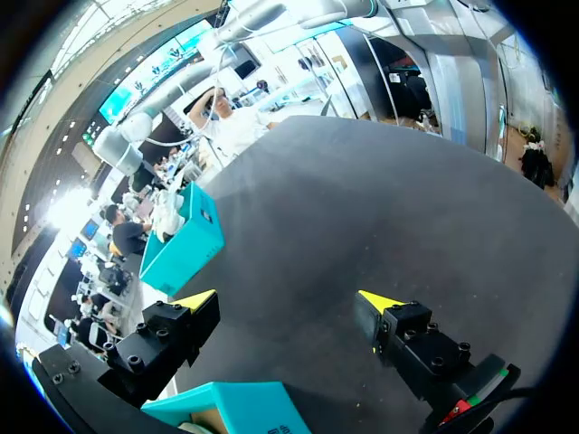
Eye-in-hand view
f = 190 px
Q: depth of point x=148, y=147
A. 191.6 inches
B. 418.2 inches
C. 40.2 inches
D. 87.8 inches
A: A
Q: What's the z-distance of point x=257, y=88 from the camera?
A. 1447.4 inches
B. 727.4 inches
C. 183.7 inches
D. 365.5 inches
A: C
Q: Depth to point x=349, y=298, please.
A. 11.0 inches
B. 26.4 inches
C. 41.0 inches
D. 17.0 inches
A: A
